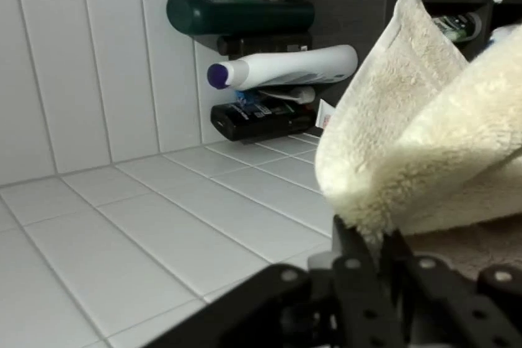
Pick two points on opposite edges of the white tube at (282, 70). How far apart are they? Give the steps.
Real size ≈ 4.3 cm
Endpoints: (280, 53), (284, 84)
Size in the image = sqrt((284 - 280)^2 + (84 - 53)^2) = 31 px
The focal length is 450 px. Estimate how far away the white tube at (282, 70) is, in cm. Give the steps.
Depth = focal length * real size / size in the image = 450 * 4.3 / 31 = 62.4 cm
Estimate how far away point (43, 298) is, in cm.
34.8
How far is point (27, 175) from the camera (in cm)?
58.0
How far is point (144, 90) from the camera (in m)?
0.643
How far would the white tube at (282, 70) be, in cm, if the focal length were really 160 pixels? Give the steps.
Depth = focal length * real size / size in the image = 160 * 4.3 / 31 = 22.2 cm
